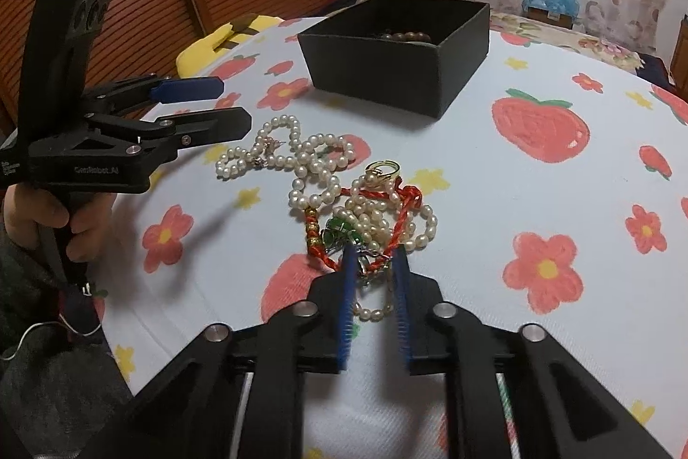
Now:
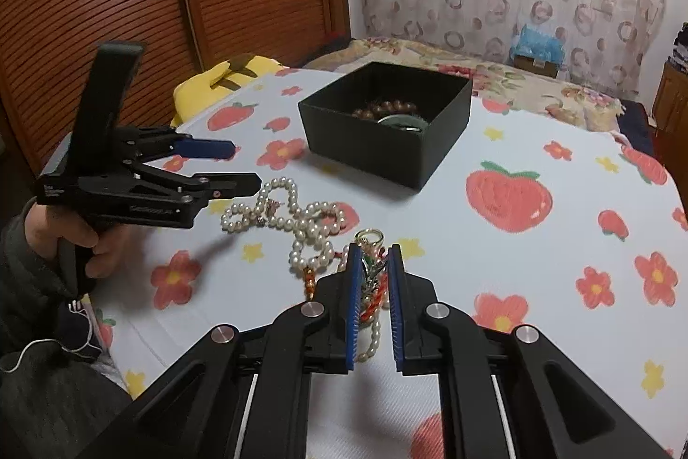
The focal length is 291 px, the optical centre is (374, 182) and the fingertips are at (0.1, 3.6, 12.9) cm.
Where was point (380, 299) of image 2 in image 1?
[397, 241]
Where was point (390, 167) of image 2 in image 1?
[404, 94]
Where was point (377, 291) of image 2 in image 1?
[393, 233]
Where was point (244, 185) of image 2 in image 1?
[225, 124]
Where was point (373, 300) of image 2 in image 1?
[388, 243]
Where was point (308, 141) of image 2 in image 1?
[312, 76]
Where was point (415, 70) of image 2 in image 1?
out of view
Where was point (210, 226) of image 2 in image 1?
[204, 176]
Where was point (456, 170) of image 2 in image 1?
[478, 98]
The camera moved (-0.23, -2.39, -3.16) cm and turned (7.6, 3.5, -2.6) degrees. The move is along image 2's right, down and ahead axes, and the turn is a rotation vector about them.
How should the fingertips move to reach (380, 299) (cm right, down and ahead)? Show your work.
Same point in image 1: (397, 241)
Lens distortion: too large to triangulate
Estimated depth ~ 16.4 cm
Right of the camera ~ 0.4 cm
Down from the camera ~ 7.0 cm
Offset = (right, down, depth) - fingertips = (0.4, 7.0, 16.4) - (0.1, 3.6, 12.9) = (0.3, 3.4, 3.5) cm
If I closed now, would that point be between the fingertips? no
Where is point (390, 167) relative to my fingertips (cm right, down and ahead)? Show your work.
Same point in image 1: (404, 94)
Lens distortion: too large to triangulate
Estimated depth ~ 24.2 cm
Right of the camera = (x - centre x) * depth / focal length = (390 - 374) * 24.2 / 291 = 1.3 cm
Down from the camera = (y - centre y) * depth / focal length = (167 - 182) * 24.2 / 291 = -1.2 cm
Offset = (right, down, depth) - fingertips = (1.3, -1.2, 24.2) - (0.1, 3.6, 12.9) = (1.2, -4.8, 11.3) cm
If I closed now, would that point be between the fingertips? no
